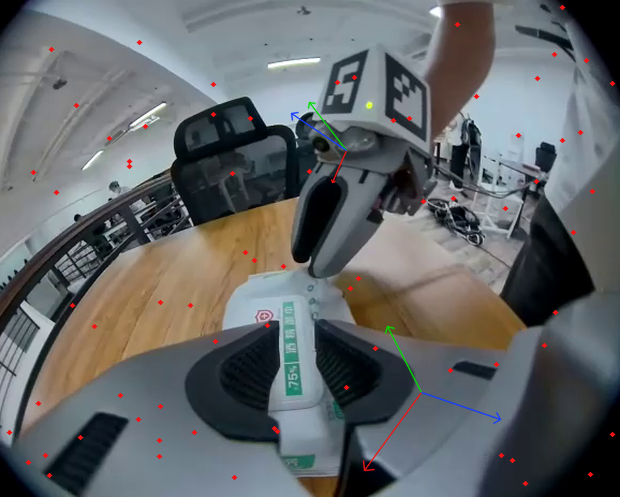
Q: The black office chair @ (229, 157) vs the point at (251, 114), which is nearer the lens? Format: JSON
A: {"value": "point at (251, 114)"}
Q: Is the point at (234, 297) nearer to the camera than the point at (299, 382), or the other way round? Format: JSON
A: {"value": "point at (299, 382)"}
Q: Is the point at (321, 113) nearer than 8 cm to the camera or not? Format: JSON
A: {"value": false}
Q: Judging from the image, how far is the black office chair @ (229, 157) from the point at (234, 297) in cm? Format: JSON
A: {"value_cm": 57.2}
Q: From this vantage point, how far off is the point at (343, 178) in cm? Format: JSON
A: {"value_cm": 13.4}
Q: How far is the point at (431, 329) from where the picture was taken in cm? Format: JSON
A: {"value_cm": 14.0}
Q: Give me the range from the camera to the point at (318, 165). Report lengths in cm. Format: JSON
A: {"value_cm": 17.1}
